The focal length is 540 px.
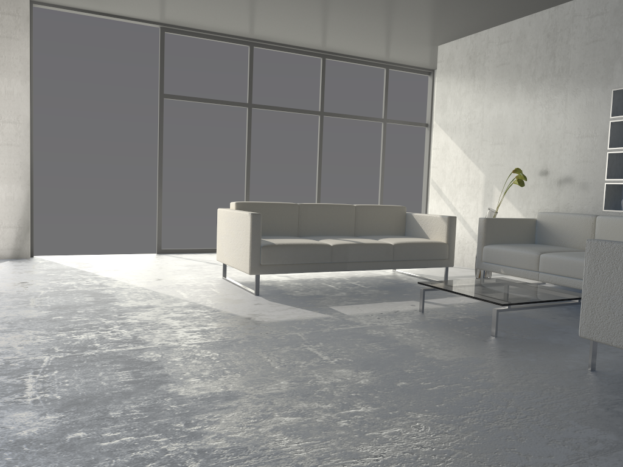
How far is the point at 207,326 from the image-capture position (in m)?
2.95

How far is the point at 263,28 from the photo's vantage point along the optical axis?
230 inches

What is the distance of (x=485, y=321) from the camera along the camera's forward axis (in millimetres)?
3322

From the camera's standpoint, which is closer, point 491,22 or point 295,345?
point 295,345

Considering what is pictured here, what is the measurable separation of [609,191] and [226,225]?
3160 mm

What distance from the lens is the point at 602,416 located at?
75.2 inches

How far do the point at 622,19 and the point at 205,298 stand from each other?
12.8 feet

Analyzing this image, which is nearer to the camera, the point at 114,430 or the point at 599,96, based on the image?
the point at 114,430

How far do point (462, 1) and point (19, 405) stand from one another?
4633 mm

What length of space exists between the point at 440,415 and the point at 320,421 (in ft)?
1.39

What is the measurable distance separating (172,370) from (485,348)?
5.02ft

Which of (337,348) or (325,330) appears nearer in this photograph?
(337,348)

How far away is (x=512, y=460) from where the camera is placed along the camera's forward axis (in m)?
1.56

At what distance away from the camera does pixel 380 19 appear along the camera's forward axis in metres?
5.40

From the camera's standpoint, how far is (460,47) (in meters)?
5.94

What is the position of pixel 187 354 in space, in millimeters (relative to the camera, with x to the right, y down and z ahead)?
(-565, 549, 2451)

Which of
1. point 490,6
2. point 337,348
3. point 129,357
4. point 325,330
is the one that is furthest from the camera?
point 490,6

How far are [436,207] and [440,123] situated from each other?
3.18ft

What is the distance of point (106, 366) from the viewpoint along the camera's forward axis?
88.5 inches

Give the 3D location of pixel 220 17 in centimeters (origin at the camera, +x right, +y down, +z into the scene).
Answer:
(-93, -221, 551)

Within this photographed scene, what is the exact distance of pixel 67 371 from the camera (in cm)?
216

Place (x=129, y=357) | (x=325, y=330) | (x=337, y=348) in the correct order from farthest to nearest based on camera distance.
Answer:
(x=325, y=330), (x=337, y=348), (x=129, y=357)

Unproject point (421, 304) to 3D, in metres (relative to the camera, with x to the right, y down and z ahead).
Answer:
(0.72, 0.46, 3.51)
